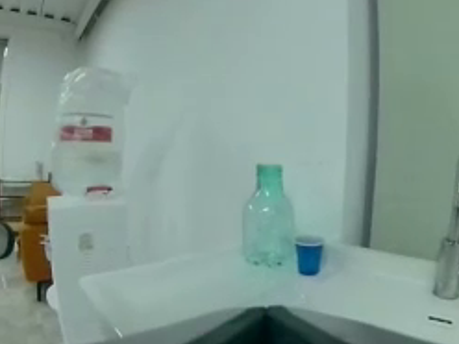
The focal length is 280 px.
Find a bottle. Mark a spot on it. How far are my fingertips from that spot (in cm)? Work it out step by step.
Where the fingertips would meet: pixel (243, 297), depth ≈ 10.7 cm
Bottle: pixel (265, 217), depth ≈ 63.7 cm
Forward = object depth - fingertip depth = 63.7 - 10.7 = 53.0 cm
Right of the fingertips ≈ 1.9 cm
Down from the fingertips ≈ 6.4 cm
Distance = sqrt(forward^2 + right^2 + down^2) = sqrt(53.0^2 + 1.9^2 + 6.4^2) = 53.4 cm
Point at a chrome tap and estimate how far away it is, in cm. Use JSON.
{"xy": [448, 267], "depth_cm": 42.6}
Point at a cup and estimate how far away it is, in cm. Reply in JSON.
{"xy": [308, 254], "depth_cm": 58.5}
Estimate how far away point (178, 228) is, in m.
1.234
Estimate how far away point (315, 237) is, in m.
0.631
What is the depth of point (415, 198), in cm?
64.6
